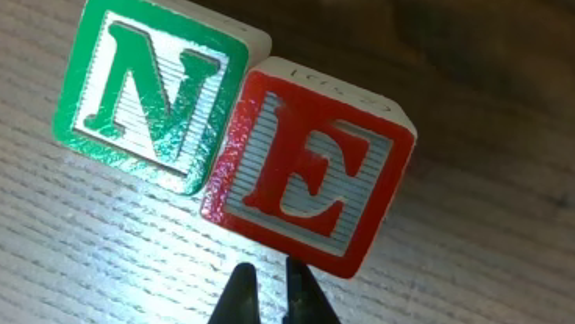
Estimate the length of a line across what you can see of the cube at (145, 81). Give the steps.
Physical span ≈ 2.9 cm
Endpoints: (73, 53), (228, 115)
Apparent span = √((228 − 73)² + (115 − 53)²) = 167 px
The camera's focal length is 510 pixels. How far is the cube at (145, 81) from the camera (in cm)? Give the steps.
Distance = focal length × physical span ÷ apparent span = 510 × 2.9 ÷ 167 = 8.9 cm
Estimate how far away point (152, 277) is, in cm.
12.8
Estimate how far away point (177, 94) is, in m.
0.087
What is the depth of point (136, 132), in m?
0.089
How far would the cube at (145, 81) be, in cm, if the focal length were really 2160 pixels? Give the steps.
Distance = focal length × physical span ÷ apparent span = 2160 × 2.9 ÷ 167 = 37.5 cm
